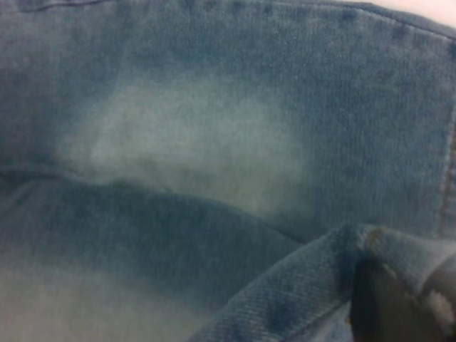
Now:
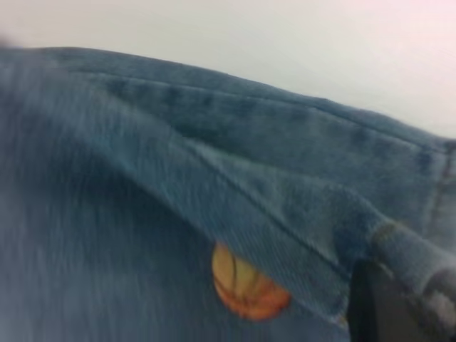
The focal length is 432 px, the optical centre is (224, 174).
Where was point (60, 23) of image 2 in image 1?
out of view
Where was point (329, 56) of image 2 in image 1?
out of view
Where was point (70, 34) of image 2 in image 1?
out of view
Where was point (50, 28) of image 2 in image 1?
out of view
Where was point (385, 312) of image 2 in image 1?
on the gripper
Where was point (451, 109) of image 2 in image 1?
out of view
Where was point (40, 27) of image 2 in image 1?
out of view
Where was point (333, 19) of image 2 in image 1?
out of view
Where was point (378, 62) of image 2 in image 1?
out of view
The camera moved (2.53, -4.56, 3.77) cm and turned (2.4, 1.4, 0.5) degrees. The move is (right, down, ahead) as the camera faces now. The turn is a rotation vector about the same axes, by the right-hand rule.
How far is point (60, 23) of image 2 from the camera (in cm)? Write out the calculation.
In image 1: out of view, so can't triangulate
Estimated depth ≈ 30.1 cm
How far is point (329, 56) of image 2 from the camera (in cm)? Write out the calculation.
In image 1: out of view, so can't triangulate
Estimated depth ≈ 24.7 cm
